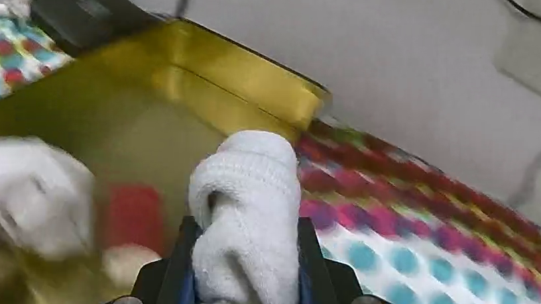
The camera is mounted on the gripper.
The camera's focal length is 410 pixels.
(1) closer one? the small red box / the white rolled cloth
Solution: the white rolled cloth
(2) Hey, how wide's the small red box? Measure in cm.
Solution: 3.3 cm
